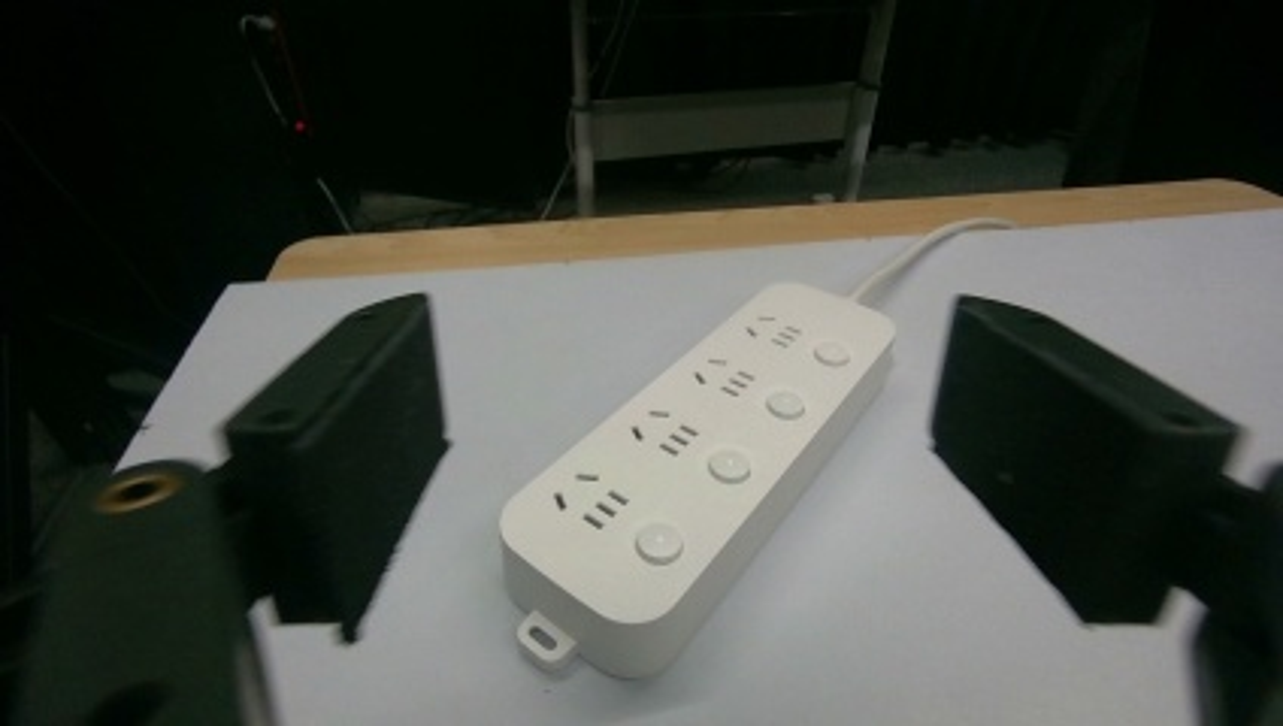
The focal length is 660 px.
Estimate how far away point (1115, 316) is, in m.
0.374
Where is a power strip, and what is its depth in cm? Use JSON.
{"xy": [639, 524], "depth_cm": 21.7}
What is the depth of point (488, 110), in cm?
186.0
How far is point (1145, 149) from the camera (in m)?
1.317
